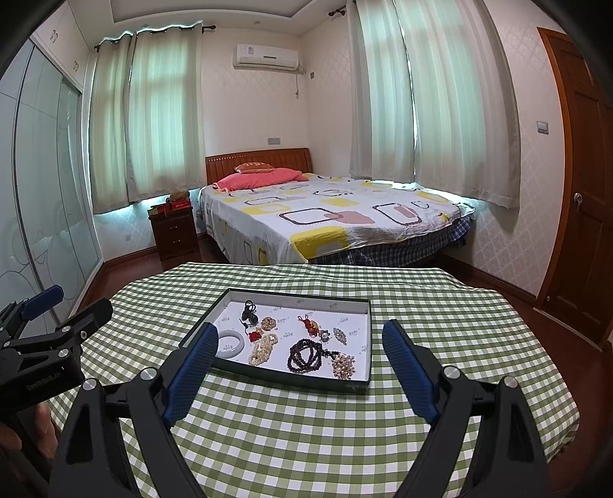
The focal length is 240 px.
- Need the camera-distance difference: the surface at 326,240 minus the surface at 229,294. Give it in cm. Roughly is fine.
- 24 cm
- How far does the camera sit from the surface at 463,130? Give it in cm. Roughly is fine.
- 112 cm
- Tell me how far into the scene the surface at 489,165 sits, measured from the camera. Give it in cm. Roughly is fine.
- 107 cm
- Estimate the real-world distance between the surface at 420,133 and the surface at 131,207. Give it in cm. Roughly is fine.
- 289 cm
